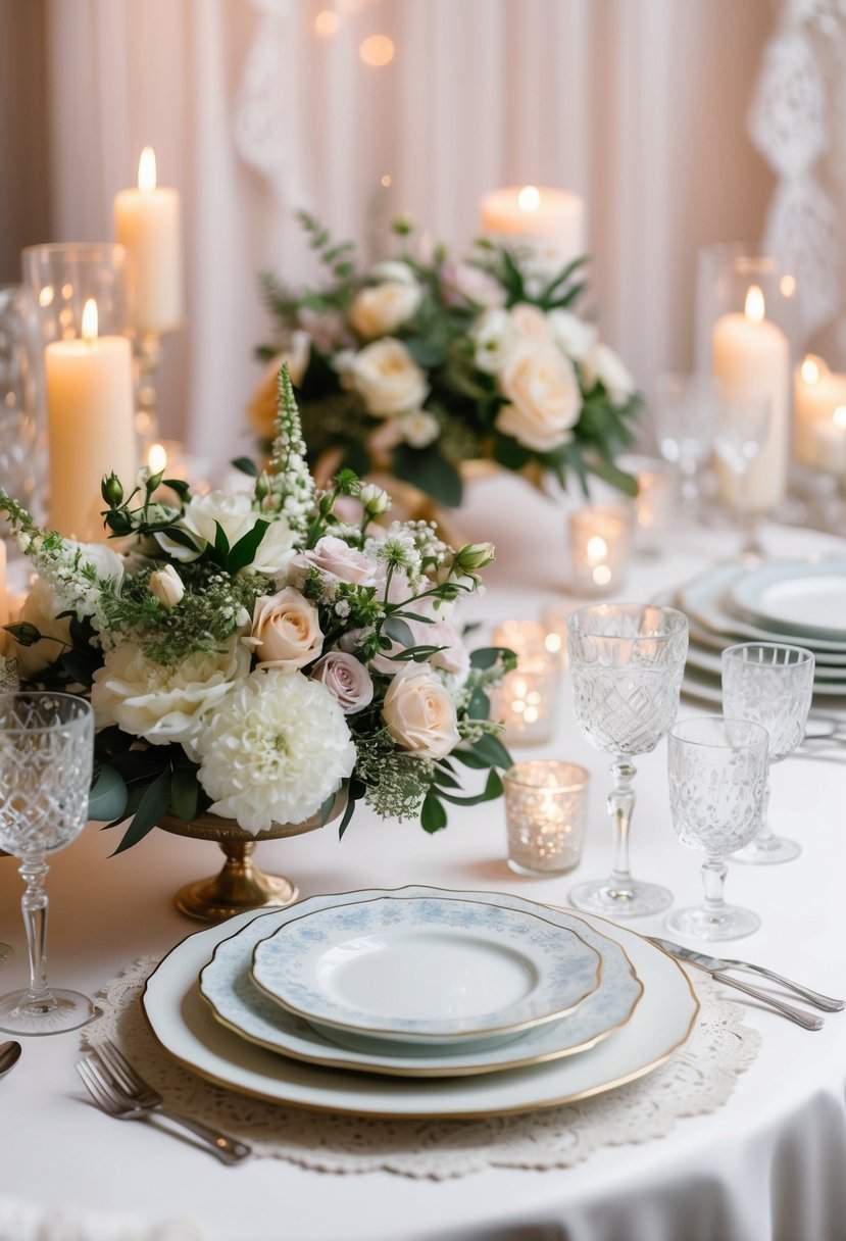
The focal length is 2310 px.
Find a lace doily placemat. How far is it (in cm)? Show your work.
Position in the image: (445, 1141)
Edge pixels: (84, 1036), (718, 1106)
Span in pixels = √((718 - 84)² + (1106 - 1036)²) = 638 px
Physical span ≈ 34.9 cm
Depth = focal length × physical span / span in pixels = 2310 × 34.9 / 638 = 126.4 cm
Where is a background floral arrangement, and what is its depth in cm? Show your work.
Position in the image: (449, 367)
Edge pixels: (278, 334), (639, 405)
Span in pixels = √((639 - 278)² + (405 - 334)²) = 368 px
Physical span ≈ 35.2 cm
Depth = focal length × physical span / span in pixels = 2310 × 35.2 / 368 = 221.0 cm
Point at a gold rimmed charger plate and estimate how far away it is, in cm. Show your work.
Position in the image: (410, 1093)
Edge pixels: (157, 1041), (683, 1041)
Span in pixels = 683 - 157 = 526 px
Physical span ≈ 29.1 cm
Depth = focal length × physical span / span in pixels = 2310 × 29.1 / 526 = 127.8 cm
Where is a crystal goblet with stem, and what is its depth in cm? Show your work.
Position in the image: (625, 723)
Edge pixels: (619, 916), (629, 603)
Span in pixels = √((629 - 619)² + (916 - 603)²) = 313 px
Physical span ≈ 20.5 cm
Depth = focal length × physical span / span in pixels = 2310 × 20.5 / 313 = 151.3 cm
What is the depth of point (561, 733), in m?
1.847
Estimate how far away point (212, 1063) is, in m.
1.277
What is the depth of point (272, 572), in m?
1.465
